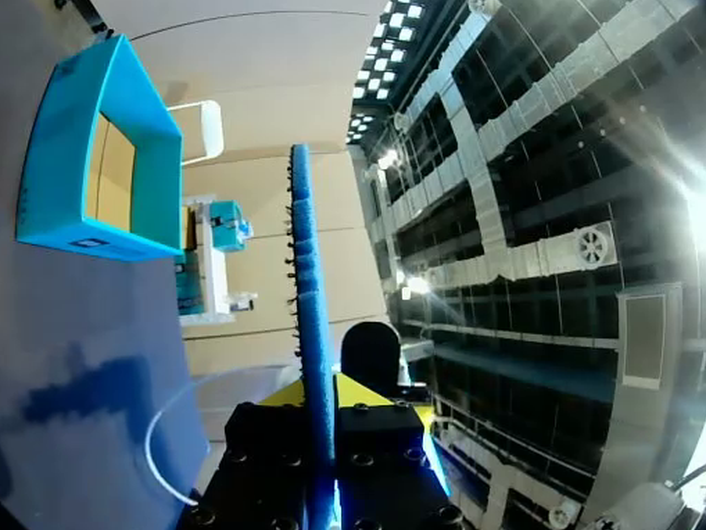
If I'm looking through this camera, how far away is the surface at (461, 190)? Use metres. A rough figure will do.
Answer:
about 4.98 metres
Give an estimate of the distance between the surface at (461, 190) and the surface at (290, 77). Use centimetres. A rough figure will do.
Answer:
about 390 centimetres
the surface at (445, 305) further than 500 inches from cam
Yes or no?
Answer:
no
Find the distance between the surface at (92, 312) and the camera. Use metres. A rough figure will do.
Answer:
about 0.36 metres
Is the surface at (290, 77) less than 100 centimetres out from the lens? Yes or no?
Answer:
no
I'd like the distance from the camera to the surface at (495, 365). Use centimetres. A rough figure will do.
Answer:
about 432 centimetres
